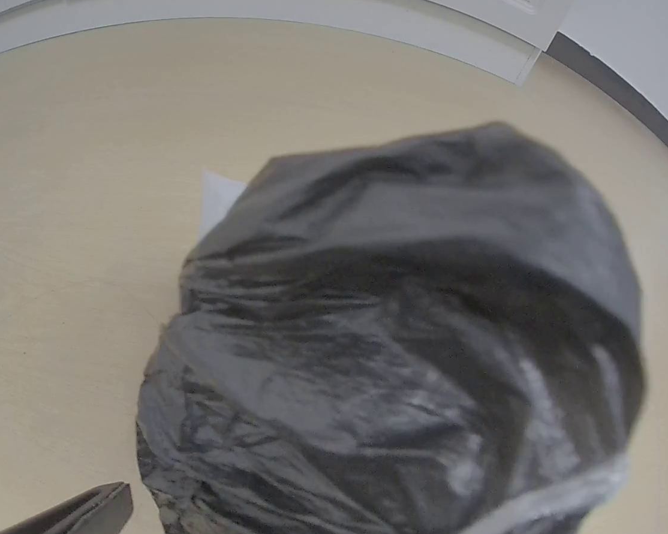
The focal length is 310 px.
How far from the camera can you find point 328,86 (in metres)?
0.334

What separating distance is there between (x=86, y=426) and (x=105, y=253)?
110mm

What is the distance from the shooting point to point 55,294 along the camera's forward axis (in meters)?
0.146

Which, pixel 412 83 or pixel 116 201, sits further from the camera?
pixel 412 83

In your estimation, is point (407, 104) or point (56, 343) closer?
point (56, 343)

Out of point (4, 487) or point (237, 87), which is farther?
point (237, 87)

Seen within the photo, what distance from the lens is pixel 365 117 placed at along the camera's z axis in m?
0.310

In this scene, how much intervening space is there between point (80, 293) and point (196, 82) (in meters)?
0.263

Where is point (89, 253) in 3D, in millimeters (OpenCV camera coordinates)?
(-158, -16, 166)

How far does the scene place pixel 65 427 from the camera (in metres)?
0.109

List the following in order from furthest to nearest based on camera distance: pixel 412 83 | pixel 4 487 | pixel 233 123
1. pixel 412 83
2. pixel 233 123
3. pixel 4 487

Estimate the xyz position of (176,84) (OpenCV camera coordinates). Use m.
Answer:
(-0.157, -0.206, 0.293)

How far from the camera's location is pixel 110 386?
0.418 ft

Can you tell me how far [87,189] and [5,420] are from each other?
0.578 feet

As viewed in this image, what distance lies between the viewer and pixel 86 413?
0.380 ft

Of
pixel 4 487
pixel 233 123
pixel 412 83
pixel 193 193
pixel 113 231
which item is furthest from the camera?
pixel 412 83

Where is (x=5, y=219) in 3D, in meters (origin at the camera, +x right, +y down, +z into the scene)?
(-0.255, -0.055, 0.165)

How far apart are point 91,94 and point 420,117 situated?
0.361 metres

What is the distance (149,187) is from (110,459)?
18.7 cm

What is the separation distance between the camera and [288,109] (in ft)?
0.954

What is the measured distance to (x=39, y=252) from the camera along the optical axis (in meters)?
0.158

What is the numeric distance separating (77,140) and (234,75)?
18.0 cm

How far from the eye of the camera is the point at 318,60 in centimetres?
37.4
